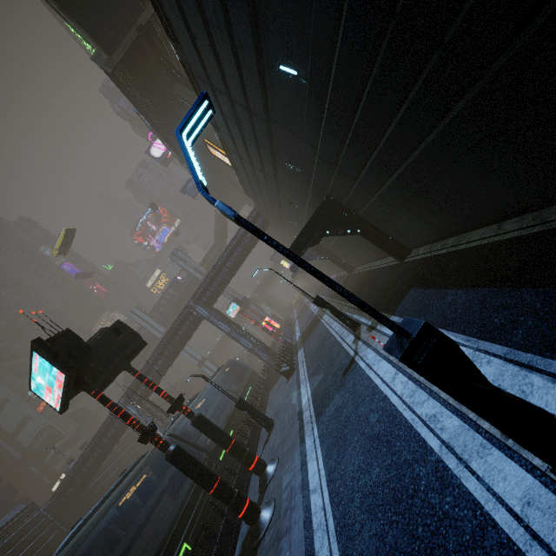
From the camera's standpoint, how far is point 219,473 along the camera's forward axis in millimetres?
14688

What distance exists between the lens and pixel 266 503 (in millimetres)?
9562

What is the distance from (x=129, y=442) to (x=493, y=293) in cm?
5300

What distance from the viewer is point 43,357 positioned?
8.67 meters

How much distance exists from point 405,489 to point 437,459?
84 centimetres

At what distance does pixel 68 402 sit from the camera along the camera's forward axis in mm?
9766

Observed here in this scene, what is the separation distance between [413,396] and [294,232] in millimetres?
24595

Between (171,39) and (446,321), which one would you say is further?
(171,39)

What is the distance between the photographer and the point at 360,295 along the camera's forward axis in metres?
17.1

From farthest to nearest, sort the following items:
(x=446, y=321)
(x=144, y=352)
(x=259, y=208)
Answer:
(x=144, y=352)
(x=259, y=208)
(x=446, y=321)

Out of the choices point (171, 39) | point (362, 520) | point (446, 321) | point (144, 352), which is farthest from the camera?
point (144, 352)

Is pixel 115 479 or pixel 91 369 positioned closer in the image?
pixel 91 369

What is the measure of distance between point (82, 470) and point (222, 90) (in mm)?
40731

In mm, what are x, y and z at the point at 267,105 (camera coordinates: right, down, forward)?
(-396, -6295, 10148)

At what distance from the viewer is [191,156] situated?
2947mm

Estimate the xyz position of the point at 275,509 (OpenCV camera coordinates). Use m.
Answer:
(-0.07, 7.55, 9.06)

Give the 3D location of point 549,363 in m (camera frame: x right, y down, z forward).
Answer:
(3.98, 1.25, 4.07)

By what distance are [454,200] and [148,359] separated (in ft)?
105

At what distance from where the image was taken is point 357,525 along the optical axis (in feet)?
17.9

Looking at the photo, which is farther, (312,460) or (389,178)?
(389,178)

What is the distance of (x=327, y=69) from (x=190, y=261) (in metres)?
51.4

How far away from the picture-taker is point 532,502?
3.24 metres

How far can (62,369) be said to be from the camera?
8633 mm
